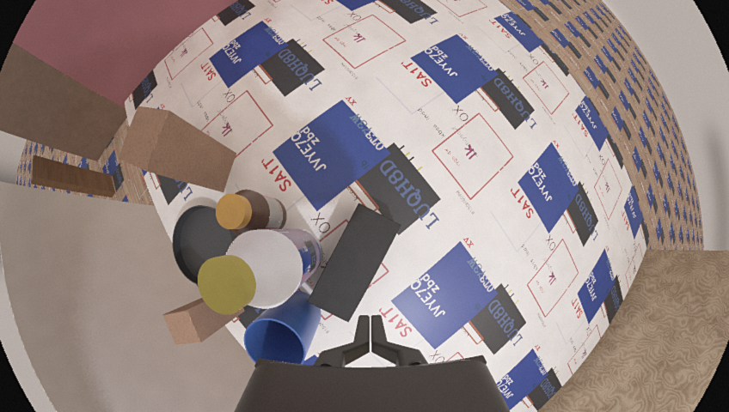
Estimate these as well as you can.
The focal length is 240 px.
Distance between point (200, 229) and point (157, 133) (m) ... 0.159 m
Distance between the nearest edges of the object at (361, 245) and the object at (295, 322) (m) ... 0.006 m
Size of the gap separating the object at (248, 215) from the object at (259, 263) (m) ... 0.006 m
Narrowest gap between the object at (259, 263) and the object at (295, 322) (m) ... 0.018 m
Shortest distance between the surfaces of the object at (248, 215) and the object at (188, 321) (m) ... 0.080 m
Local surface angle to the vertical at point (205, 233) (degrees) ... 90 degrees
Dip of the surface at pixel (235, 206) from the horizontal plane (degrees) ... 0 degrees
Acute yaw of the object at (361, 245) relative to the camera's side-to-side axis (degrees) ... 62 degrees
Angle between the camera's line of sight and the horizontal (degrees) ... 85 degrees
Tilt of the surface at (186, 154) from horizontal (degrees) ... 90 degrees
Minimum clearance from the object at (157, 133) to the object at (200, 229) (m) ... 0.022 m
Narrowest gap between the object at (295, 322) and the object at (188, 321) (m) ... 0.045 m
